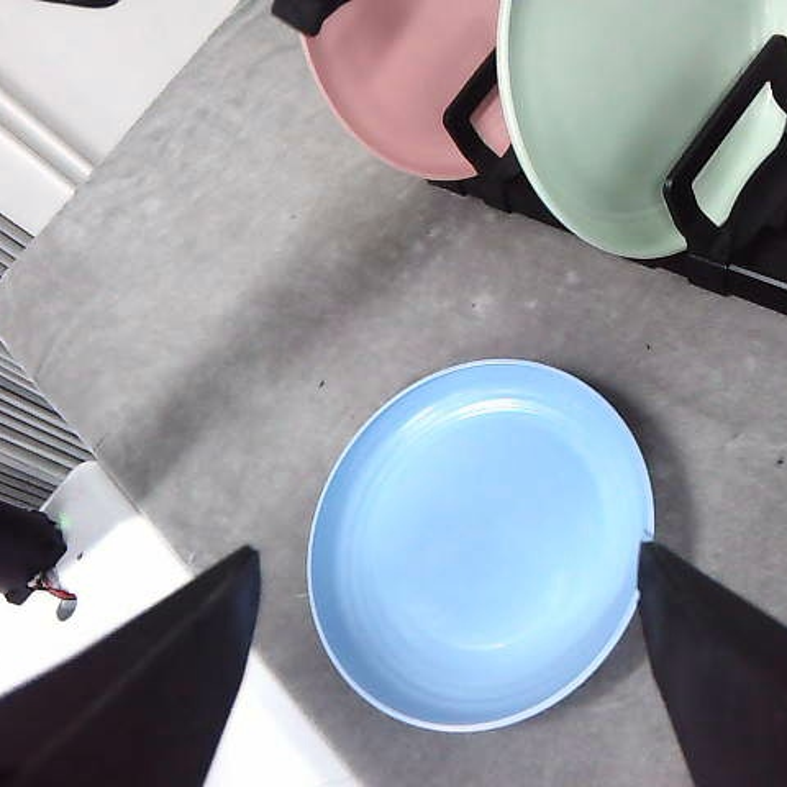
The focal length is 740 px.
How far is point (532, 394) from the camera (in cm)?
41.2
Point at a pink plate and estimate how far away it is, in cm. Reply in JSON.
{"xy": [391, 61], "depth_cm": 49.3}
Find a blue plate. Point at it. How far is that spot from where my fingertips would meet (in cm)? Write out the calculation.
Where the fingertips would meet: at (452, 568), depth ≈ 12.3 cm
Blue plate: at (482, 523), depth ≈ 40.4 cm
Forward = object depth − fingertip depth = 40.4 − 12.3 = 28.1 cm
Right of the fingertips ≈ 1.9 cm
Down from the fingertips ≈ 4.3 cm
Distance = √(forward² + right² + down²) = √(28.1² + 1.9² + 4.3²) = 28.5 cm
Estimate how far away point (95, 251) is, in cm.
74.1
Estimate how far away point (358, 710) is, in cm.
39.9
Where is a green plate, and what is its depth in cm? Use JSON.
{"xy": [609, 82], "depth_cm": 38.3}
